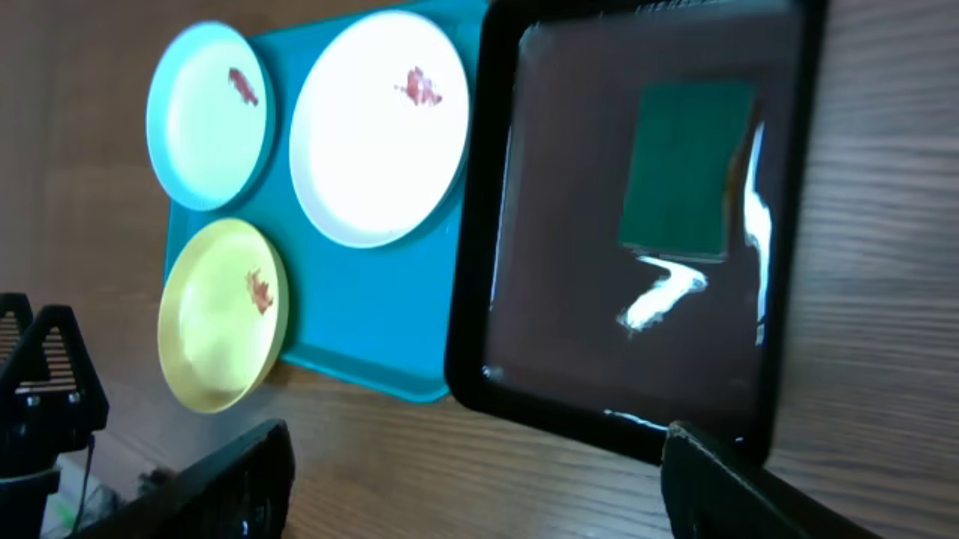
Operator: Sideways adjustment for the tray near x=370, y=294 (millimetres)? A rough figure will do. Answer in a sentence.
Robot: Relative to the jaws, the side-to-side position of the tray near x=370, y=294 is 89 millimeters left.
Operator: What lateral correction lines the TCP up with the white plate near x=378, y=141 (millimetres)? A rough figure will do. Answer in a sentence.
Robot: The off-center distance of the white plate near x=378, y=141 from the gripper centerline is 82 millimeters left.
Operator: How far forward until the jaws are level with the white plate near x=378, y=141 (millimetres)? A rough figure will do. Answer in a sentence.
Robot: Looking down the gripper's axis, the fingertips are behind the white plate near x=378, y=141 by 336 millimeters.
Operator: How much approach distance remains between the fingertips and the tray near x=370, y=294 (millimetres)? A rough figure will do. Answer in a sentence.
Robot: In the pointing direction, the distance still to close between the jaws and the tray near x=370, y=294 is 286 millimeters.
